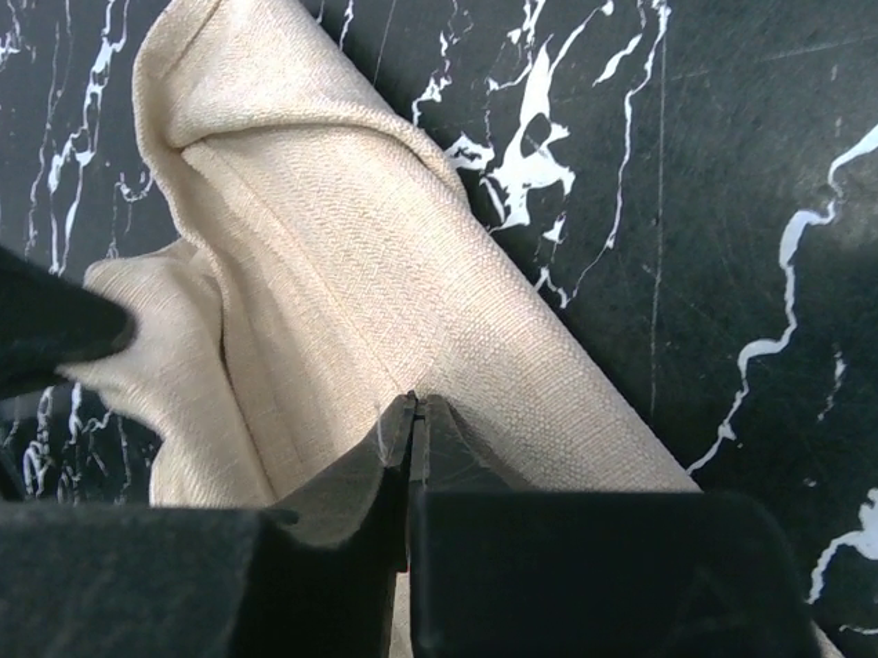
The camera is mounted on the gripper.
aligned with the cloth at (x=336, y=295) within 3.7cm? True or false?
True
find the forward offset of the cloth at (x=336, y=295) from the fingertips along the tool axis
About 3.2cm along the axis.
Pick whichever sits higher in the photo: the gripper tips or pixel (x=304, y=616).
In the photo, the gripper tips appear higher than pixel (x=304, y=616).
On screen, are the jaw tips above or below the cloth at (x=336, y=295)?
In the photo, the jaw tips are below the cloth at (x=336, y=295).
